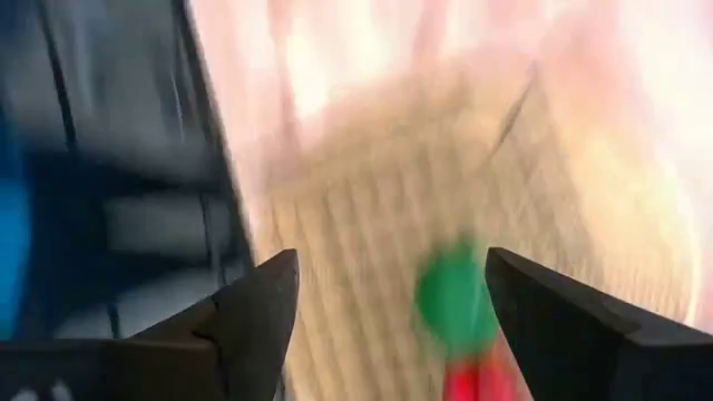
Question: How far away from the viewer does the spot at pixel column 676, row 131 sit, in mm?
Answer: 268

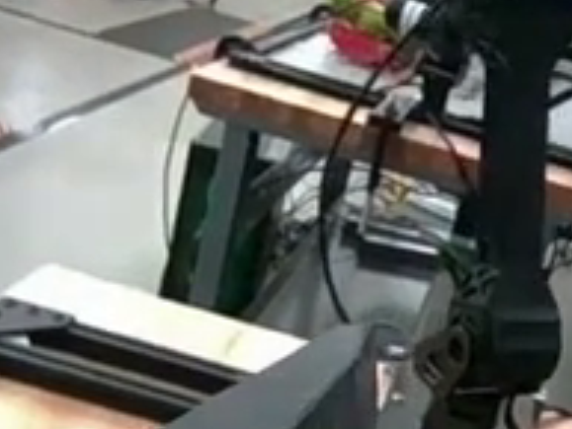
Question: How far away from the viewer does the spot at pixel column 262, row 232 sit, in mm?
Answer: 2385

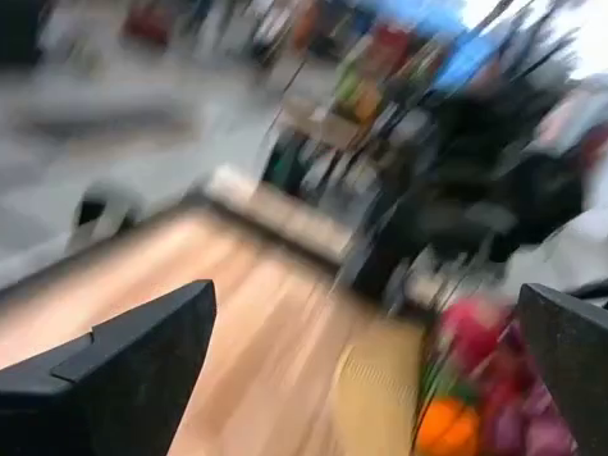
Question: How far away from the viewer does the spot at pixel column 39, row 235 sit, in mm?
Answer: 1861

